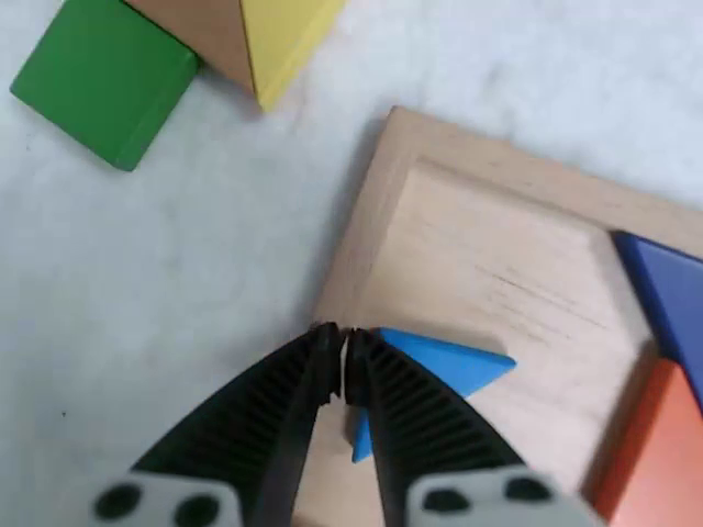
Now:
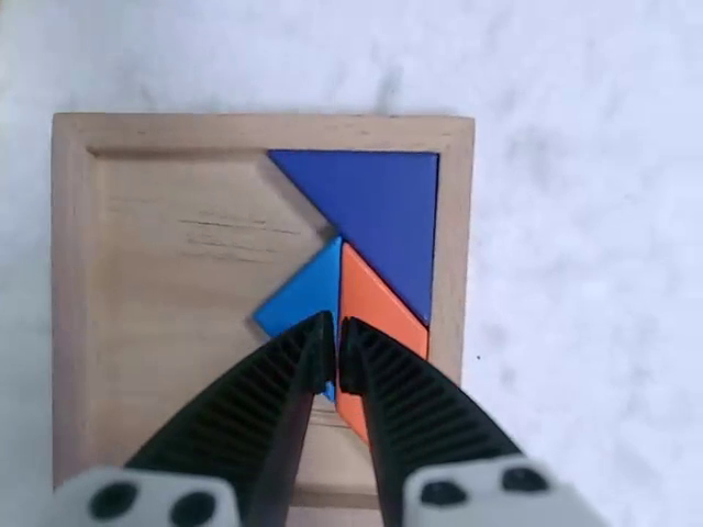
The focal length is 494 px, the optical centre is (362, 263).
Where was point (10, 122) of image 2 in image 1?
[323, 87]
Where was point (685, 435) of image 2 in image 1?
out of view
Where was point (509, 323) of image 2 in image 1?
out of view
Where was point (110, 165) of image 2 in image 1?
[426, 180]
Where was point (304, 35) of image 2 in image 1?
[695, 115]
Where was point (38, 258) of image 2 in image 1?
[301, 251]
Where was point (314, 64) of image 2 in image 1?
[694, 150]
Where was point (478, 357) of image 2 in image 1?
out of view
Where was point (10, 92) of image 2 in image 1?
[335, 53]
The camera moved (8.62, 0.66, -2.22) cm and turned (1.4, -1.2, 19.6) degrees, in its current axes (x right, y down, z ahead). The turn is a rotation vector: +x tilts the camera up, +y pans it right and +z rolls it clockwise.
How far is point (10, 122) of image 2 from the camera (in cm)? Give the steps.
In image 1: (323, 87)
Lens distortion: small
Corrected for the turn = (323, 87) rotated by (-1.4, 1.2, -19.6) degrees = (279, 122)
Disparity in x = 279 − 10 = 269 px
Pixels from centre = 279 − 362 = -83 px
Depth = (focal length × move right − pixels from centre × move ahead) ÷ disparity = (494 × 8.62 − (-83) × (-2.22)) ÷ 269 = (4258.28 − 184.26) ÷ 269 = 4074.02 ÷ 269 = 15.1 cm
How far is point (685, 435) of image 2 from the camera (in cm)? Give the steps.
In image 1: out of view, so can't triangulate
Depth by eye ≈ 14.6 cm
